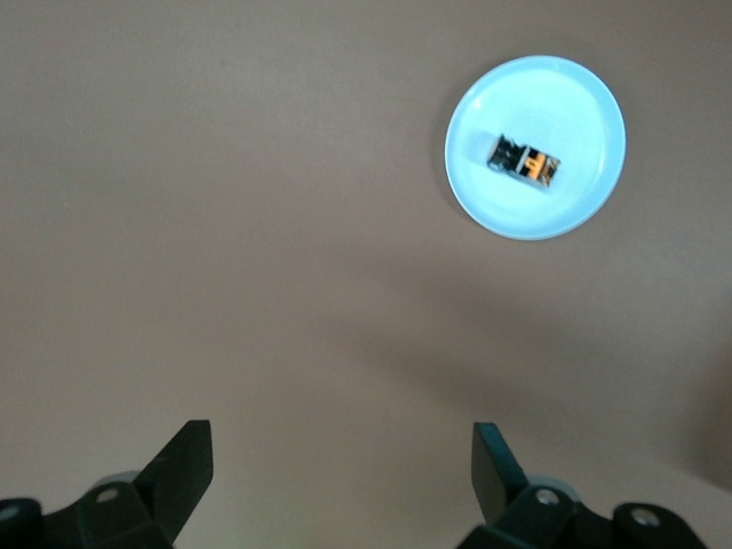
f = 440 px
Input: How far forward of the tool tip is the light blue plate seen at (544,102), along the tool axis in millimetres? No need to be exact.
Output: 325 mm.
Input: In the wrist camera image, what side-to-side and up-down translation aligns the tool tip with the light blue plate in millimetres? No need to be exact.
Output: Right 196 mm / up 223 mm.
